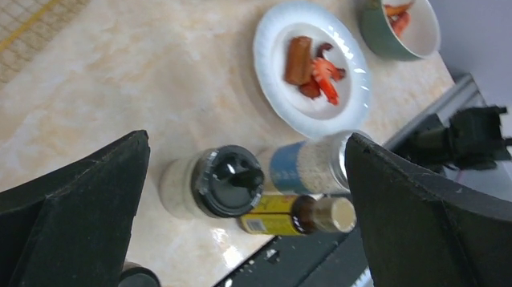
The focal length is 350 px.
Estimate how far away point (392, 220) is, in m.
0.099
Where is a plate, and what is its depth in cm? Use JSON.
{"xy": [295, 18], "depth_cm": 50.3}
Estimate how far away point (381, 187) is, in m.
0.107
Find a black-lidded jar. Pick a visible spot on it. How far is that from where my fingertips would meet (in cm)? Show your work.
Where the fingertips would meet: at (243, 142), depth ~ 14.9 cm
Black-lidded jar: at (213, 181), depth ~ 28.4 cm
Forward = object depth - fingertip depth = 28.4 - 14.9 = 13.5 cm
Right of the fingertips ~ -2.5 cm
Down from the fingertips ~ 5.0 cm
Straight-line distance = sqrt(forward**2 + right**2 + down**2) = sqrt(13.5**2 + (-2.5)**2 + 5.0**2) = 14.6 cm
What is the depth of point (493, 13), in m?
0.719
